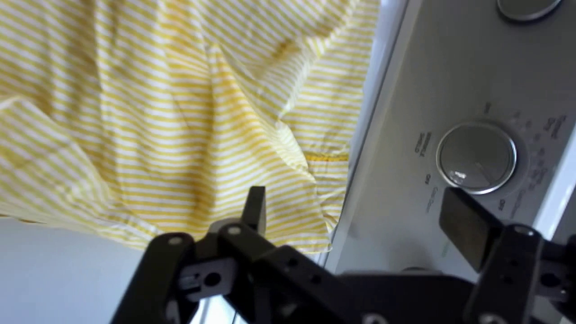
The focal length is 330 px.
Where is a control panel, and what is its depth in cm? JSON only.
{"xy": [400, 135], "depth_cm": 37.2}
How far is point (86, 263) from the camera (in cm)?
32.0
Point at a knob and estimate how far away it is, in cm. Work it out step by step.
Position in the image: (477, 157)
Opposite edges: (477, 122), (477, 194)
Span in pixels = 194 - 122 = 72 px
Real span: about 7.0 cm
Depth = focal length * real span / span in pixels = 330 * 7.0 / 72 = 32.1 cm
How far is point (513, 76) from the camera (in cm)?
30.9
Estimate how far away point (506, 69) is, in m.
0.31
